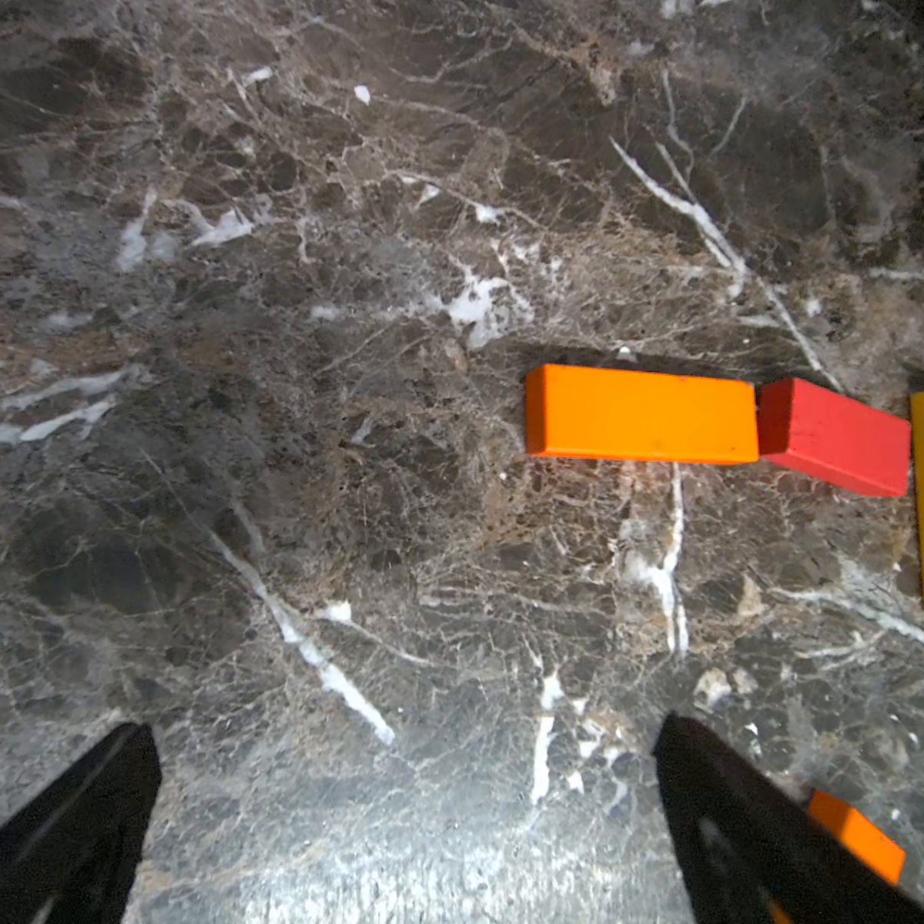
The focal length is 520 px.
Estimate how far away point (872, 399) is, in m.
0.232
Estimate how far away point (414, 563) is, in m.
0.174
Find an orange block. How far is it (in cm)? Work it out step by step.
Position in the image: (594, 412)
Edges: (640, 459), (644, 372)
Apparent span = sqrt((644 - 640)^2 + (459 - 372)^2) = 87 px
Actual span ≈ 3.0 cm
Distance = focal length * actual span / apparent span = 520 * 3.0 / 87 = 17.9 cm
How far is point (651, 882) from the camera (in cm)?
17.9
